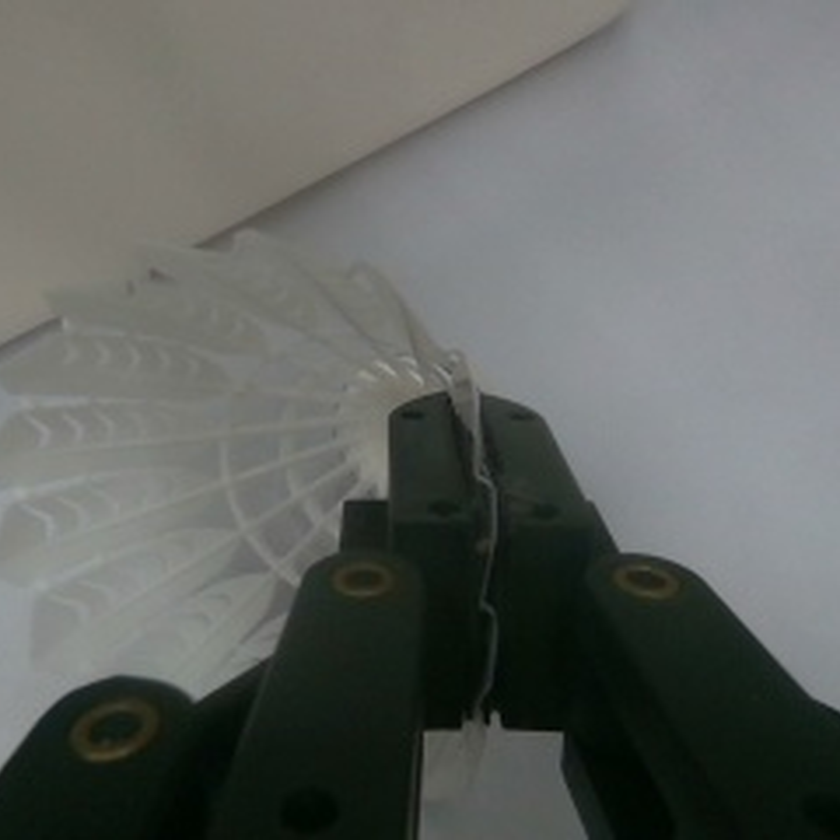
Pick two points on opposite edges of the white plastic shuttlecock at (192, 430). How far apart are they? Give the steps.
Real size ≈ 8.6 cm
Opposite edges: (35, 646), (316, 262)
Apparent size = sqrt((316 - 35)^2 + (646 - 262)^2) = 476 px
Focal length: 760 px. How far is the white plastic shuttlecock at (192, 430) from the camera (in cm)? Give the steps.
Depth = focal length * real size / apparent size = 760 * 8.6 / 476 = 13.7 cm
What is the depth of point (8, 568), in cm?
13.5
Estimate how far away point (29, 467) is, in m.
0.139
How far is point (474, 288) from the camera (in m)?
0.178
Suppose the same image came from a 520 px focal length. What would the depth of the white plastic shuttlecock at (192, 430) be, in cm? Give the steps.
Depth = focal length * real size / apparent size = 520 * 8.6 / 476 = 9.4 cm
